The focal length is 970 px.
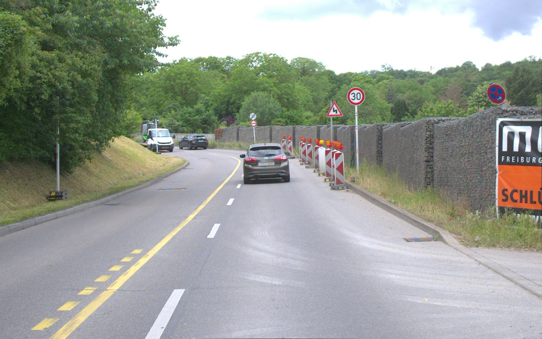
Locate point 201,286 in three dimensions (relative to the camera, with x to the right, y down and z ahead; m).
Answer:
(-0.76, 1.35, 10.89)

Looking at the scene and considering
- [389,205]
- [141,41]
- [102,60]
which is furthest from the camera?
[141,41]

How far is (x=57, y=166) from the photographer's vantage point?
106ft

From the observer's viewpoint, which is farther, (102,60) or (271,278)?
(102,60)

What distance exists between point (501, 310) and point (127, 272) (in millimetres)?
4994

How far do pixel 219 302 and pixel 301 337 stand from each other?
1825 mm

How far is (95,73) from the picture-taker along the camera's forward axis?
2700cm

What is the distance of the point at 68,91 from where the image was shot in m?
27.0

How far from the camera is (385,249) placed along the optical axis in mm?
14442

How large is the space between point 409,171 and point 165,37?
1045 centimetres

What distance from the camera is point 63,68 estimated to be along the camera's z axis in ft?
83.7

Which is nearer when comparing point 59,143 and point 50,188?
point 50,188

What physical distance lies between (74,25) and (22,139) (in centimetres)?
362

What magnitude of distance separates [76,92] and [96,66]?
1.97 metres

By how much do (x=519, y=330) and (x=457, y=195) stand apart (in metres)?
11.7

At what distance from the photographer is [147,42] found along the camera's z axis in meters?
30.3

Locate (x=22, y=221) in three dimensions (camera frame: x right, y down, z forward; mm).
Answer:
(-4847, 1079, 18990)

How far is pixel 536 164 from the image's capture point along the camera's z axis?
1507 cm

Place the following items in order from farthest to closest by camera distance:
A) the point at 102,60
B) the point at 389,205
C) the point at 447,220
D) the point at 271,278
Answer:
1. the point at 102,60
2. the point at 389,205
3. the point at 447,220
4. the point at 271,278

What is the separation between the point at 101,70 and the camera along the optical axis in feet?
87.7

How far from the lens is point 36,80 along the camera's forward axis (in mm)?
24131

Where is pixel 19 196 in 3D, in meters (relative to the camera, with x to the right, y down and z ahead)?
(-6.37, 0.77, 24.67)

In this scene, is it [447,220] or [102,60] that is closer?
[447,220]
